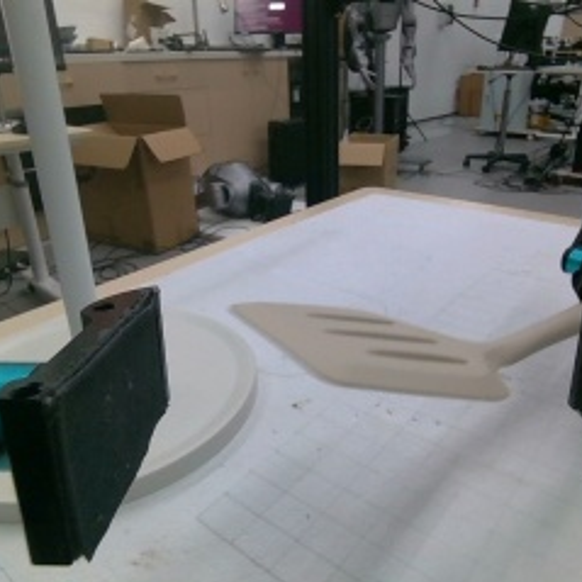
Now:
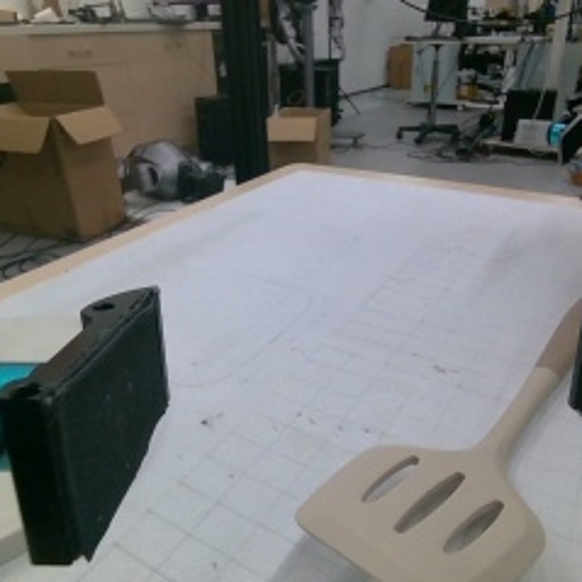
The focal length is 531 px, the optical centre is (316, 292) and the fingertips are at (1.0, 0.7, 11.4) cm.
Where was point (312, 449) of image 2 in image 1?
[390, 434]
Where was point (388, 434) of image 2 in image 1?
[457, 427]
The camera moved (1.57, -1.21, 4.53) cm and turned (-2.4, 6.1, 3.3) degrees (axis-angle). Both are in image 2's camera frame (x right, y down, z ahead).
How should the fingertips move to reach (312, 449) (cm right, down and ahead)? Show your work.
Match in image 1: (390, 434)
Lens distortion: small
Corrected for the turn = (390, 434) rotated by (2.4, -6.1, -3.3) degrees = (340, 406)
Parallax in y = 406 − 449 = -43 px
Pixels from centre = 406 − 292 = 114 px
Depth = (focal length × move down − pixels from centre × move ahead) / parallax = (531 × (-1.21) − 114 × 4.53) / (-43) = (-642.51 − 516.42) / (-43) = -1158.93 / (-43) = 27.0 cm
Right of the camera = (x − centre x) × depth / focal length = (312 − 316) × 27.0 / 531 = -0.2 cm
Down from the camera = (y − centre y) × depth / focal length = (449 − 292) × 27.0 / 531 = 8.0 cm
Offset = (right, down, depth) − fingertips = (-0.2, 8.0, 27.0) − (1.0, 0.7, 11.4) = (-1.2, 7.3, 15.6) cm
Would closing now pinch that exact spot? no
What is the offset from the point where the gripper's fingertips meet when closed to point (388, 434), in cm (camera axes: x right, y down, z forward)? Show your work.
Match in image 1: (457, 427)
Lens distortion: small
Corrected for the turn = (457, 427) rotated by (2.4, -6.1, -3.3) degrees = (404, 394)
Parallax in y = 394 − 434 = -40 px
Pixels from centre = 394 − 292 = 102 px
Depth = (focal length × move down − pixels from centre × move ahead) / parallax = (531 × (-1.21) − 102 × 4.53) / (-40) = (-642.51 − 462.06) / (-40) = -1104.57 / (-40) = 27.6 cm
Right of the camera = (x − centre x) × depth / focal length = (388 − 316) × 27.6 / 531 = 3.7 cm
Down from the camera = (y − centre y) × depth / focal length = (434 − 292) × 27.6 / 531 = 7.4 cm
Offset = (right, down, depth) − fingertips = (3.7, 7.4, 27.6) − (1.0, 0.7, 11.4) = (2.7, 6.7, 16.2) cm
Would closing now pinch that exact spot? no
